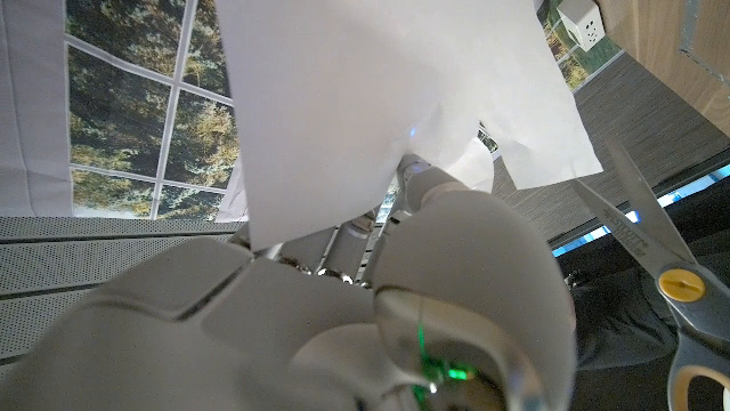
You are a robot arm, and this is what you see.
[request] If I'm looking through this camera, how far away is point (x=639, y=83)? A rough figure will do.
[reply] The depth is 1396 millimeters.
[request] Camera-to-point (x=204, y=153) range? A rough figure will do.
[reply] Depth: 495 millimeters.
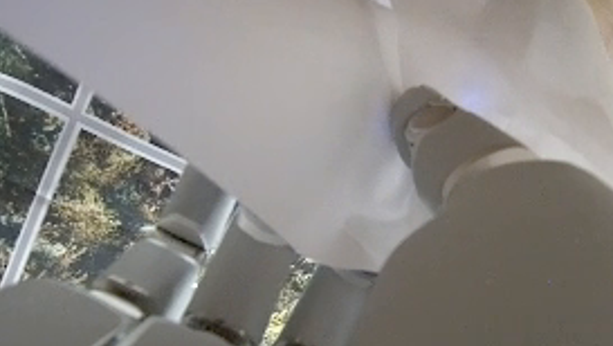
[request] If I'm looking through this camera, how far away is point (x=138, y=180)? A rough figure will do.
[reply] The depth is 456 millimeters.
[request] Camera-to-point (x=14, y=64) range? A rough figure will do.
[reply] Depth: 409 millimeters.
